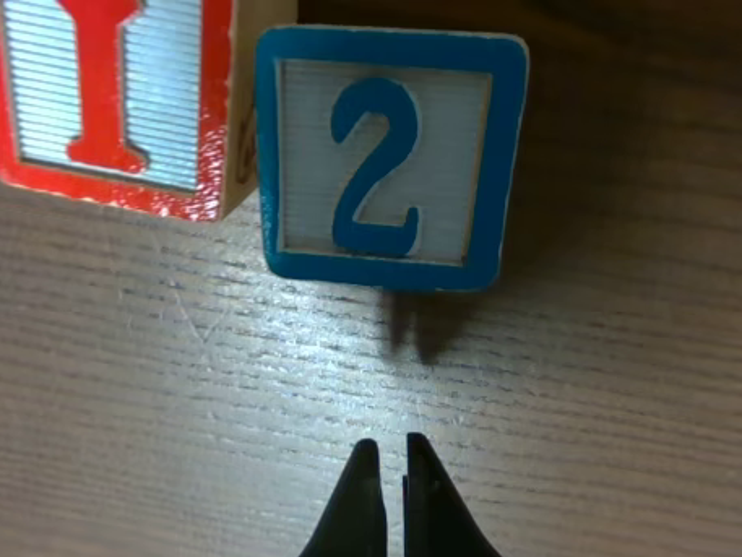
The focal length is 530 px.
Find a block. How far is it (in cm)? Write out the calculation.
Position in the image: (392, 104)
Edge pixels: (259, 154), (514, 164)
Span in the image = sqrt((514 - 259)^2 + (164 - 154)^2) = 255 px
Actual span ≈ 3.0 cm
Distance from the camera = focal length * actual span / span in the image = 530 * 3.0 / 255 = 6.2 cm
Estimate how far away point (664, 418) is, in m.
0.109
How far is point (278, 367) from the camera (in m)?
0.112
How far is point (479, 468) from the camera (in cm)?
11.9
